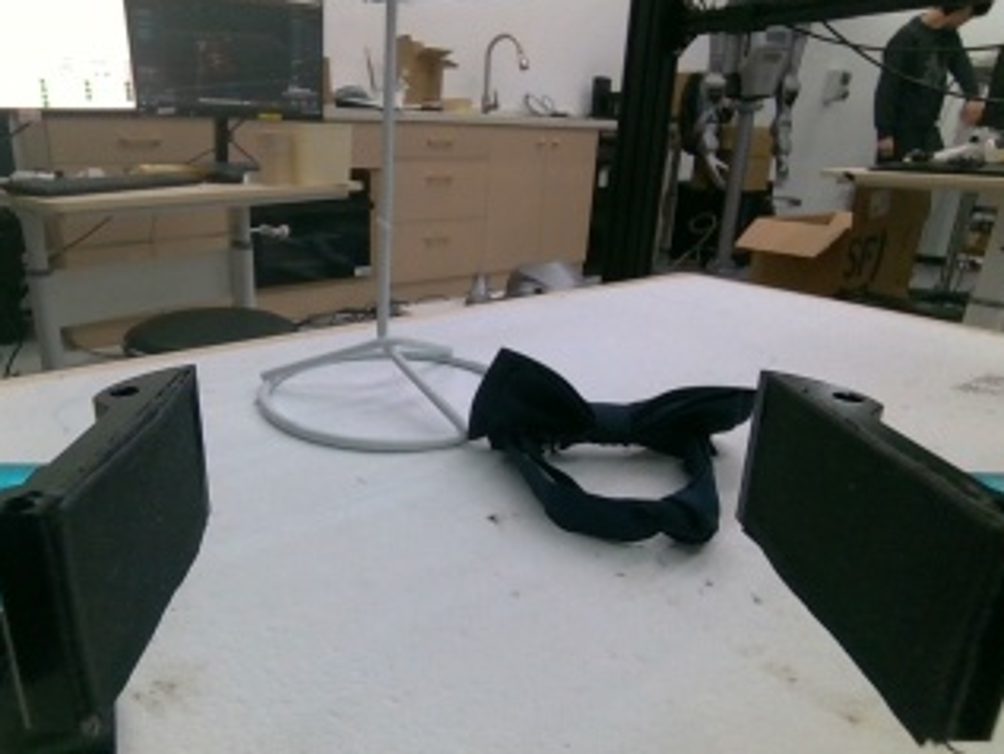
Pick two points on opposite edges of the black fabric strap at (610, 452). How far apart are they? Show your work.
True size ≈ 9.9 cm
Opposite edges: (471, 430), (712, 469)
Size in pixels = √((712 − 471)² + (469 − 430)²) = 244 px
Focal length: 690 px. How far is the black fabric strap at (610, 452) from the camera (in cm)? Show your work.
Distance from the camera = focal length × true size ÷ size in pixels = 690 × 9.9 ÷ 244 = 28.0 cm
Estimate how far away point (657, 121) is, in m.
1.374
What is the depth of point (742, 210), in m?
3.573
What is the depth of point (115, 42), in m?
1.577
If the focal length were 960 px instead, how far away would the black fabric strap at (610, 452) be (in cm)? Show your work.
Distance from the camera = focal length × true size ÷ size in pixels = 960 × 9.9 ÷ 244 = 39.0 cm
